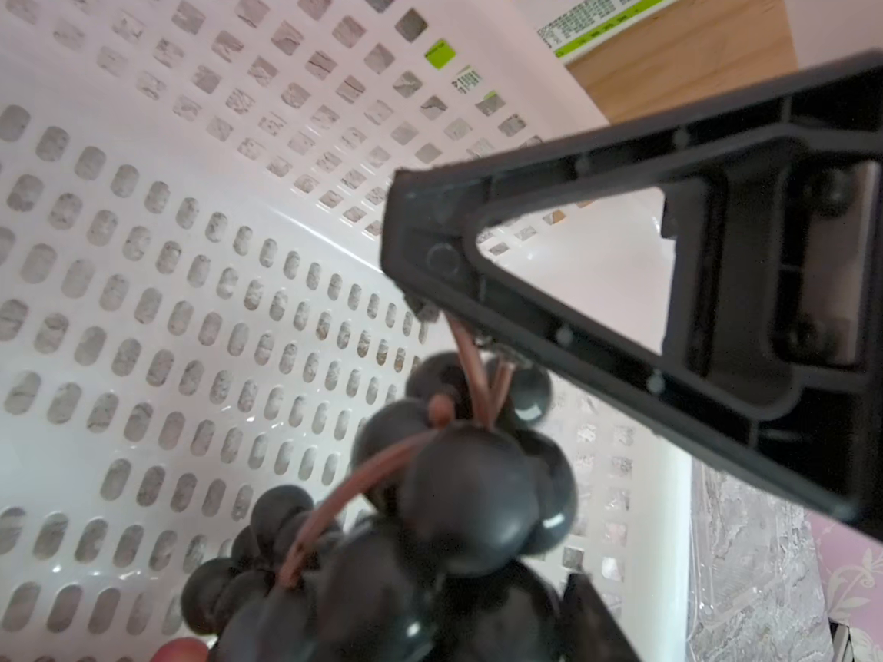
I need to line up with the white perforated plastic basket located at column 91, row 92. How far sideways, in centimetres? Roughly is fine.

Left by 11 cm

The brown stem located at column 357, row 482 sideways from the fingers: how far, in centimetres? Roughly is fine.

Left by 2 cm

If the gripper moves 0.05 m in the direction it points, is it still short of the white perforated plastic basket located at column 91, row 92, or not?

Yes

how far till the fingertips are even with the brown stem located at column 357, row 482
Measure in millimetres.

About 6 mm

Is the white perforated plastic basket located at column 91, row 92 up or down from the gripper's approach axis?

Up

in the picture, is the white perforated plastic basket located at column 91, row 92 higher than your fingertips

Yes

